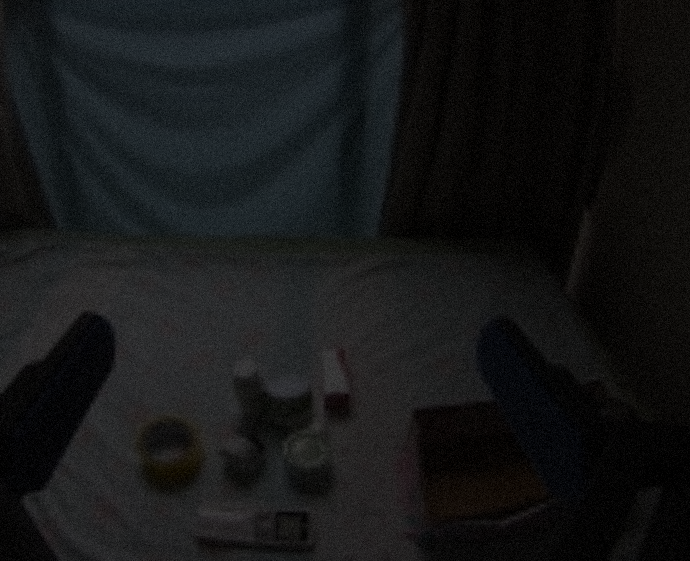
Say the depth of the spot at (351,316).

86.9 cm.

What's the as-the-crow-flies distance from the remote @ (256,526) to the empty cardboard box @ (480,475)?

32.5 cm.

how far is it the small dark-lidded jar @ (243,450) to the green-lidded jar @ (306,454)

8.8 cm.

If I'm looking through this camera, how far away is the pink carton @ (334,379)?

71.5 cm.

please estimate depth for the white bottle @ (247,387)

62.7 cm.

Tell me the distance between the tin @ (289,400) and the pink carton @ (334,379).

10.5 cm.

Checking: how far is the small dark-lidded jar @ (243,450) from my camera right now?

57.2 cm.

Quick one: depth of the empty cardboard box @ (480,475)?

58.8 cm.

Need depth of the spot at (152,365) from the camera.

72.3 cm.

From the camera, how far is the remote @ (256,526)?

50.7 cm.

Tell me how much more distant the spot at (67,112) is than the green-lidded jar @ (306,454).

44.7 cm.

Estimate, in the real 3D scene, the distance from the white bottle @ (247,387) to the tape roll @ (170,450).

16.4 cm.

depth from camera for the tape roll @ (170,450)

59.9 cm.

